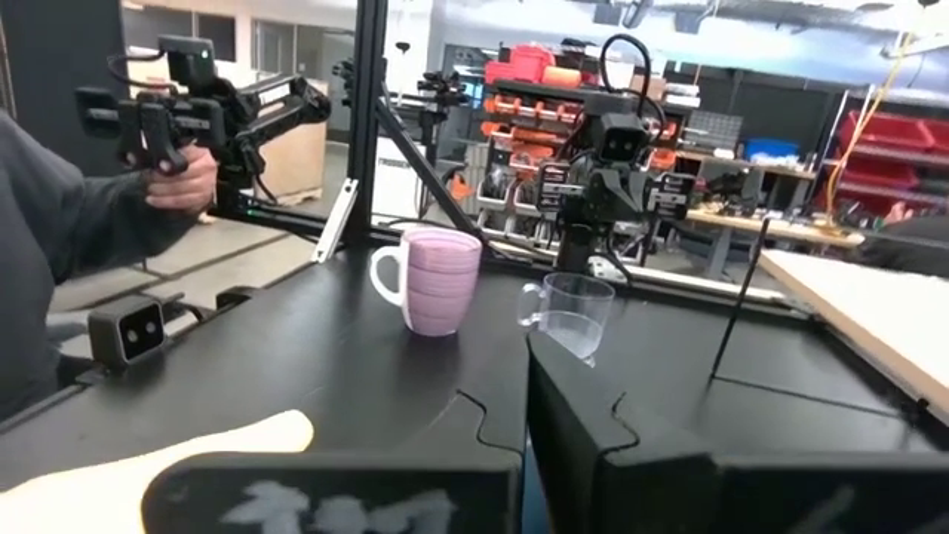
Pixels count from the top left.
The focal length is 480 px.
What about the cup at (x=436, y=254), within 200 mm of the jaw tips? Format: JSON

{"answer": false}

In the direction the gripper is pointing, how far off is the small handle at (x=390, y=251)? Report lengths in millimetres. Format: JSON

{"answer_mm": 401}

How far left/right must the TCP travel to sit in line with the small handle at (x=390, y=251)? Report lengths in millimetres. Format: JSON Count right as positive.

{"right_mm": -106}

